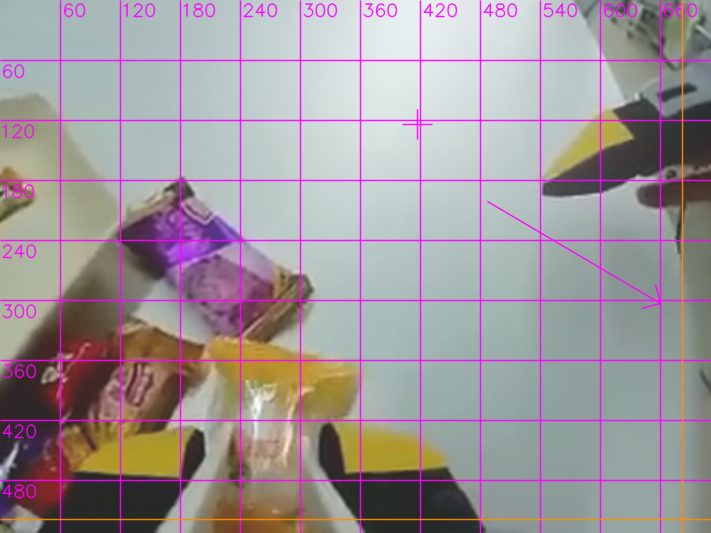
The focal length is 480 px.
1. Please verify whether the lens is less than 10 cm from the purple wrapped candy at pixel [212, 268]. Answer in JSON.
{"result": false}
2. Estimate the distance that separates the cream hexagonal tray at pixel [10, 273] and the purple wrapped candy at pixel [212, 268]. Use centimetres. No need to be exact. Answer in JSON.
{"result_cm": 9}
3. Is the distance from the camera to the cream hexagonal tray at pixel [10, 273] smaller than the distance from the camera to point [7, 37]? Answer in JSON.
{"result": true}
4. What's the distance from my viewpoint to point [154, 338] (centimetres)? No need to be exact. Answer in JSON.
{"result_cm": 16}
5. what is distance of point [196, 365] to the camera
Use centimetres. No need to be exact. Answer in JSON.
{"result_cm": 16}
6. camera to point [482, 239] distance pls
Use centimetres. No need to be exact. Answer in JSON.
{"result_cm": 24}
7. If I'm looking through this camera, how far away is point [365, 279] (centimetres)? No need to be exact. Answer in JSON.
{"result_cm": 21}
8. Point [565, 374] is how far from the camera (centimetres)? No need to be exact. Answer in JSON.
{"result_cm": 20}
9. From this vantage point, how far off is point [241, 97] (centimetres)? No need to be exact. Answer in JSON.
{"result_cm": 28}
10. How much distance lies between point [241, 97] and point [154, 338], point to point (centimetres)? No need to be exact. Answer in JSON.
{"result_cm": 18}
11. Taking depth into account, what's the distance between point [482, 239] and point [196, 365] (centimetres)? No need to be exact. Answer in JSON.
{"result_cm": 15}
